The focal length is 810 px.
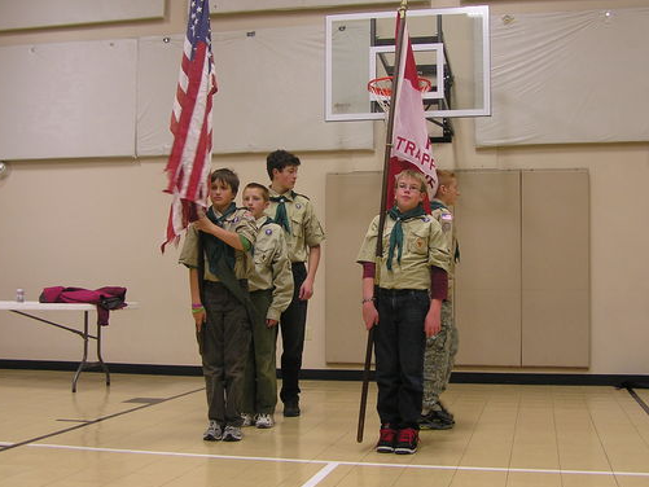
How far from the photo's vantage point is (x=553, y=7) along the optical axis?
7104 millimetres

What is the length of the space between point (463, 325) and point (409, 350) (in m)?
3.15

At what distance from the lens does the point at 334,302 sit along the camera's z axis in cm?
728

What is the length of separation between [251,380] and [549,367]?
3.19 m

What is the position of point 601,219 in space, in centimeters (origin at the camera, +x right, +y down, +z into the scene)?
(238, -21, 693)

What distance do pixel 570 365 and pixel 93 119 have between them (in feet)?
16.5

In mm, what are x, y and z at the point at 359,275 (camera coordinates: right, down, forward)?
(311, 282, 7192)

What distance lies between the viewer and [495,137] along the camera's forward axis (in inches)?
276

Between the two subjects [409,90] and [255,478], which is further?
[409,90]

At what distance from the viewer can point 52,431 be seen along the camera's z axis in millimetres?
4670

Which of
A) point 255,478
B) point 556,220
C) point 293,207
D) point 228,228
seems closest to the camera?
point 255,478

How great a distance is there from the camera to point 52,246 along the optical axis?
806 cm

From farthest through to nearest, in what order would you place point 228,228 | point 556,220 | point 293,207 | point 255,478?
point 556,220 > point 293,207 > point 228,228 > point 255,478

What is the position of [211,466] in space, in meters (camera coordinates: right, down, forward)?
(-0.52, 1.03, 3.75)

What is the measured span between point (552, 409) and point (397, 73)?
264 centimetres

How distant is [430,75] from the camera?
646cm

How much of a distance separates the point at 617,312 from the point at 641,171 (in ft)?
4.02

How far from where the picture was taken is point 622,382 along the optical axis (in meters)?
6.77

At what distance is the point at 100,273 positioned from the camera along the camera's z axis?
7.91 metres

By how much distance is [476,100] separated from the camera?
657cm

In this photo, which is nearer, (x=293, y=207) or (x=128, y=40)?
(x=293, y=207)

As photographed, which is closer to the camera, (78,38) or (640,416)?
(640,416)

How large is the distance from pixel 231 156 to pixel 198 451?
402cm
